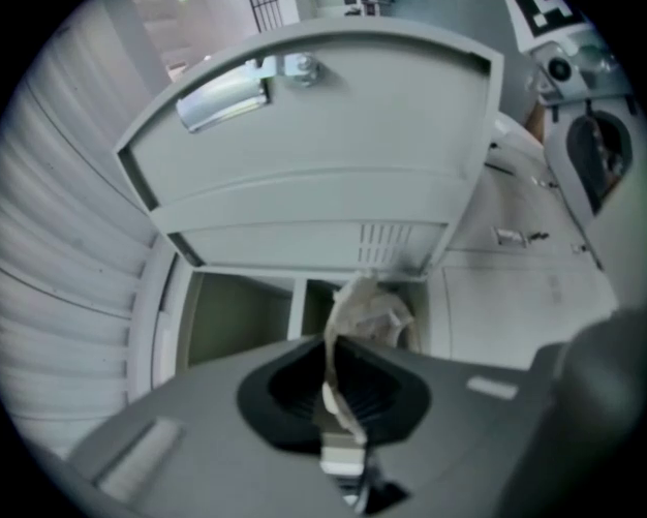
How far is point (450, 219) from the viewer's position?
5.01 inches

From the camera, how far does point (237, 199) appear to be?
0.145 metres

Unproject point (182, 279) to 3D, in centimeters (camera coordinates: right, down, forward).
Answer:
(-28.8, 4.2, 25.5)

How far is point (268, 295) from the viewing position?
551mm

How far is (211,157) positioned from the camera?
0.118m

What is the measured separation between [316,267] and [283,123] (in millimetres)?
175

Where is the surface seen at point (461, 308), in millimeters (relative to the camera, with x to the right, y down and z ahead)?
(193, 70, 170)

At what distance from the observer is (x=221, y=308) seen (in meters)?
0.327

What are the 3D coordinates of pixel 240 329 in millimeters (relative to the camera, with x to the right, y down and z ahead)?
(-237, 200, 393)

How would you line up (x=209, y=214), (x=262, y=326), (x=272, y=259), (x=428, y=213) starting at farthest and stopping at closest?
(x=262, y=326) → (x=272, y=259) → (x=209, y=214) → (x=428, y=213)

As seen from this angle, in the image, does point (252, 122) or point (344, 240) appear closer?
point (252, 122)

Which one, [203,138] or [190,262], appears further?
[190,262]

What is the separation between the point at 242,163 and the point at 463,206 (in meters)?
0.212

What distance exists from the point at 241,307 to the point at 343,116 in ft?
1.530

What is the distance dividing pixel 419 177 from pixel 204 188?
0.219 m

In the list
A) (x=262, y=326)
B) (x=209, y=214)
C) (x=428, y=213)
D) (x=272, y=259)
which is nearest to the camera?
(x=428, y=213)

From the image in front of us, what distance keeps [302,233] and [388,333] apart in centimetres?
19.3

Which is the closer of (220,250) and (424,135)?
(424,135)

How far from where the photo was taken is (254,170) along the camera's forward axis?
0.128 metres

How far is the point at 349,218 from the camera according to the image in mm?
154

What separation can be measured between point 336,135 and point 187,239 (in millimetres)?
269

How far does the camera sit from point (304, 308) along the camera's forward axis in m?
0.265

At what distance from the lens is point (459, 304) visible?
173mm
